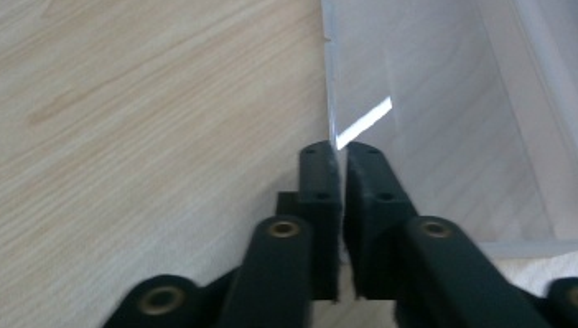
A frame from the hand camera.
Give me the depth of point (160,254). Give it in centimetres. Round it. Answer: 12
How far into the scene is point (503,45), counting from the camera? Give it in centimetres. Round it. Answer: 14
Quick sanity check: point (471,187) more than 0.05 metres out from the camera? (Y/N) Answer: Y
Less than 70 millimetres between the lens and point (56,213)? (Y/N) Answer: N
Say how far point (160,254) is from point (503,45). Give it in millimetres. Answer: 152
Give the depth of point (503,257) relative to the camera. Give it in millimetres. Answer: 100
